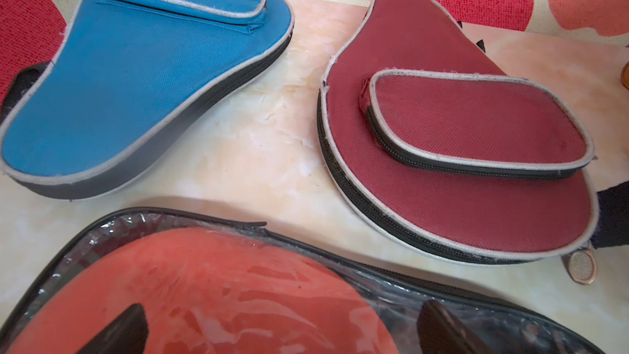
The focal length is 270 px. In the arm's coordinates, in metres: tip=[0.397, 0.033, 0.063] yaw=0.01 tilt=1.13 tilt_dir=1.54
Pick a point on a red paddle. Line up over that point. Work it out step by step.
Red paddle: at (232, 323)
Going straight down, the gripper lands at: (273, 327)
Gap right in the picture ≈ -0.018 m
Gap up in the picture ≈ 0.001 m
Picture right, in the arm's axes = (cos(yaw), sin(yaw)) = (cos(0.01), sin(0.01)) = (1.000, 0.010)
Picture up, in the arm's axes = (-sin(yaw), cos(yaw)) = (-0.010, 1.000)
Move = gap right * picture right + gap up * picture up = -0.018 * (1.000, 0.010) + 0.001 * (-0.010, 1.000) = (-0.018, 0.001) m
New position = tip + move = (0.397, 0.033) + (-0.018, 0.001) = (0.379, 0.034) m
Length of the move = sqrt((-0.018)^2 + 0.001^2) = 0.018 m
Lined up before moving (within 0.02 m)? 0.018 < 0.02, so yes
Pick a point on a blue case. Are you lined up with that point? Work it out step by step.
Blue case: at (141, 73)
Going straight down, the gripper lands at: (273, 327)
Gap right in the picture ≈ -0.095 m
Gap up in the picture ≈ 0.143 m
Picture right, in the arm's axes = (cos(yaw), sin(yaw)) = (cos(0.01), sin(0.01)) = (1.000, 0.010)
Picture up, in the arm's axes = (-sin(yaw), cos(yaw)) = (-0.010, 1.000)
Move = gap right * picture right + gap up * picture up = -0.095 * (1.000, 0.010) + 0.143 * (-0.010, 1.000) = (-0.096, 0.142) m
New position = tip + move = (0.397, 0.033) + (-0.096, 0.142) = (0.301, 0.175) m
Length of the move = sqrt((-0.096)^2 + 0.142^2) = 0.171 m
Lined up (within 0.02 m)? 0.171 >= 0.02, so no
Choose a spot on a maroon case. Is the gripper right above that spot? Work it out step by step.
Maroon case: at (452, 143)
Going straight down, the gripper lands at: (273, 327)
Gap right in the picture ≈ 0.107 m
Gap up in the picture ≈ 0.091 m
Picture right, in the arm's axes = (cos(yaw), sin(yaw)) = (cos(0.01), sin(0.01)) = (1.000, 0.010)
Picture up, in the arm's axes = (-sin(yaw), cos(yaw)) = (-0.010, 1.000)
Move = gap right * picture right + gap up * picture up = 0.107 * (1.000, 0.010) + 0.091 * (-0.010, 1.000) = (0.106, 0.092) m
New position = tip + move = (0.397, 0.033) + (0.106, 0.092) = (0.503, 0.125) m
Length of the move = sqrt(0.106^2 + 0.092^2) = 0.140 m
Lined up (within 0.02 m)? 0.140 >= 0.02, so no
